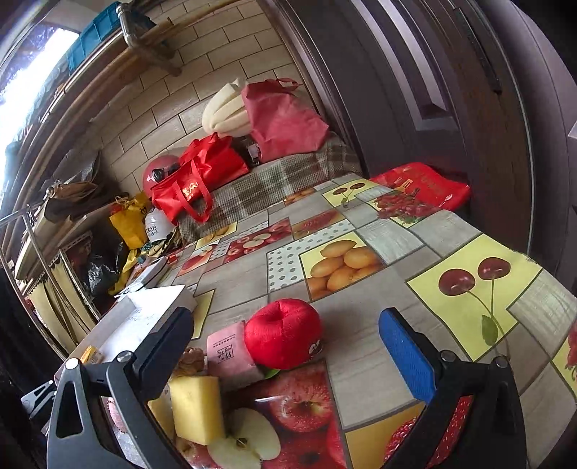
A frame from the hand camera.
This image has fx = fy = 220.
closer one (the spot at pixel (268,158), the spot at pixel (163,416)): The spot at pixel (163,416)
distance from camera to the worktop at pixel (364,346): 6.6 in
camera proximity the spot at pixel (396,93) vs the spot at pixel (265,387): The spot at pixel (265,387)
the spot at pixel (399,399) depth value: 4.4 in
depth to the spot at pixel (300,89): 34.2 in
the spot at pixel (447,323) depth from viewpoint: 5.5 in
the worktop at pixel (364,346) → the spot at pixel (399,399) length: 2.4 in
